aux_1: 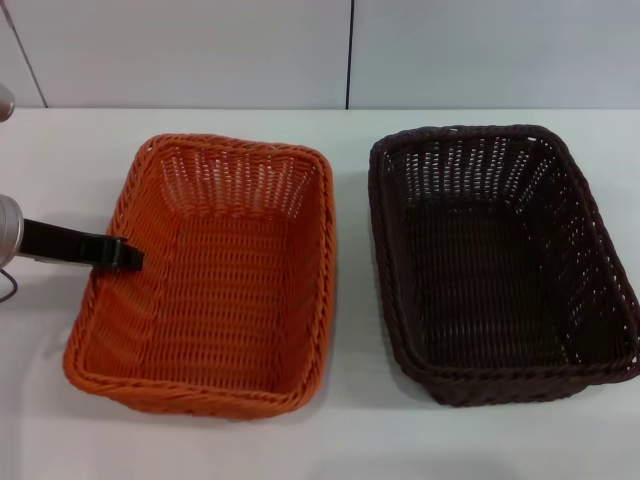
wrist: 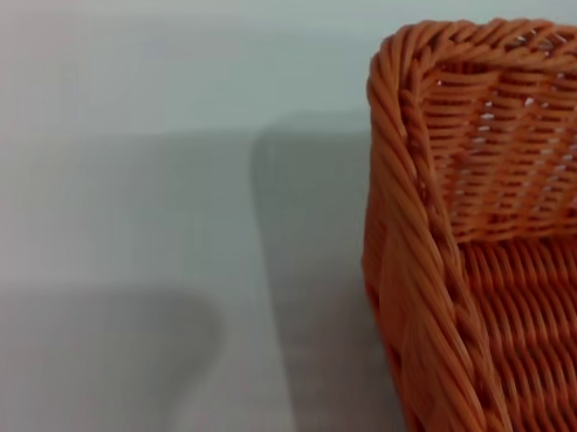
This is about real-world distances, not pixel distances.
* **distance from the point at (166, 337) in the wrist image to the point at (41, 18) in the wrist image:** 15 centimetres
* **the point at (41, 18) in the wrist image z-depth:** 30 centimetres
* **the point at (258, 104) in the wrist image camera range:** 31 centimetres
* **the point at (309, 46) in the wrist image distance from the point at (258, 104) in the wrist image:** 5 centimetres
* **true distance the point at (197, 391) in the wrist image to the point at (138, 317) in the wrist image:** 3 centimetres
